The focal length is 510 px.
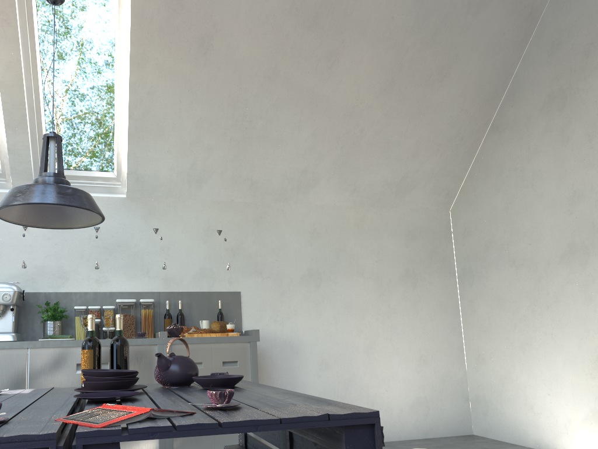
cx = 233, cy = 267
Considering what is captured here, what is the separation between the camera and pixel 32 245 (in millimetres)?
4467

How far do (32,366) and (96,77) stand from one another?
2.36 m

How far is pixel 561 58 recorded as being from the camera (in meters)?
4.21

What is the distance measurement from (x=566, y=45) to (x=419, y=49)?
1141 millimetres

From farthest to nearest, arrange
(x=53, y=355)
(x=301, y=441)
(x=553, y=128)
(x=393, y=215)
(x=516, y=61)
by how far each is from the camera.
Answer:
(x=393, y=215) > (x=516, y=61) > (x=553, y=128) > (x=53, y=355) > (x=301, y=441)

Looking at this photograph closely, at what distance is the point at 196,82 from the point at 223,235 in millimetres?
1412

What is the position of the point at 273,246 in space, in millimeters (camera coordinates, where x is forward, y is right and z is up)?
(5017, 373, 213)

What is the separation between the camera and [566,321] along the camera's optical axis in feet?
13.7

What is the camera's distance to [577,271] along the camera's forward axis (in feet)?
13.3

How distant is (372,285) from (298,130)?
1.74 metres

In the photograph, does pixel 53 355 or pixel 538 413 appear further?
pixel 538 413

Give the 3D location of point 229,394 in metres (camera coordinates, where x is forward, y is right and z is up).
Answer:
(1.49, -0.02, -0.37)

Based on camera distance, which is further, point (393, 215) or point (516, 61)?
point (393, 215)

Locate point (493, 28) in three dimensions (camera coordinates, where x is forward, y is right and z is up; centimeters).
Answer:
(439, 223, 206)

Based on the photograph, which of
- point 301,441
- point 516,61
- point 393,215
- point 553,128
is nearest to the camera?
point 301,441

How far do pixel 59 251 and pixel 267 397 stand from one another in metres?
3.26

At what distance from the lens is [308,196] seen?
5.11 metres

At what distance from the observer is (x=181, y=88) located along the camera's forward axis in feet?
13.8

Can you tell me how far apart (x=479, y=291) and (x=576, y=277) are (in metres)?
1.11

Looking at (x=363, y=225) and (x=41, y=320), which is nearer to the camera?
(x=41, y=320)

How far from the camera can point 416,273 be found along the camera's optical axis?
536 cm

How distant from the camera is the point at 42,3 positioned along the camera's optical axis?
12.5 ft

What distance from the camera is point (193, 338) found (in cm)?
411
